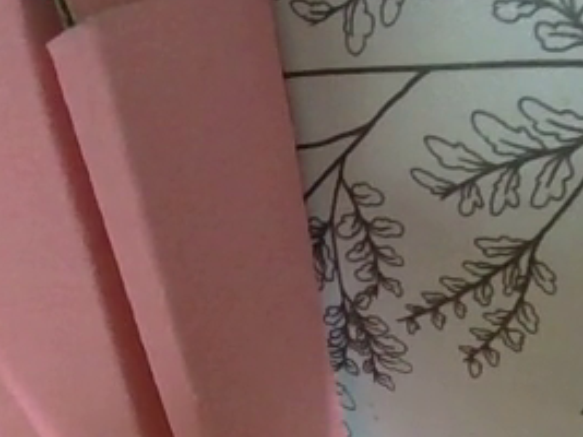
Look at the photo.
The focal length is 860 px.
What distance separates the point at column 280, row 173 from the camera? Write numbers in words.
eighty-five millimetres

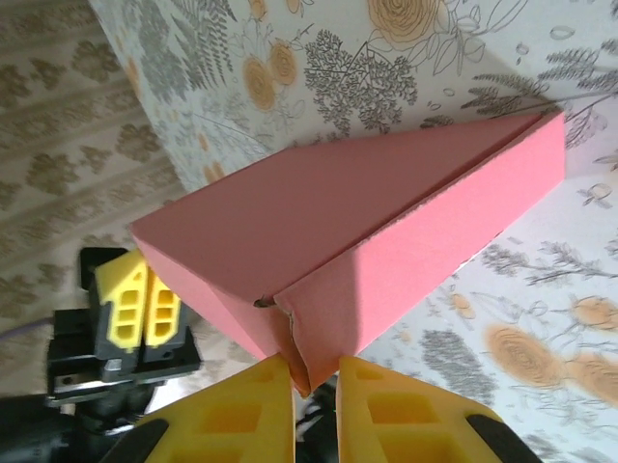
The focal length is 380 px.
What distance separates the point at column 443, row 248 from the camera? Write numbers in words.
one hundred fourteen millimetres

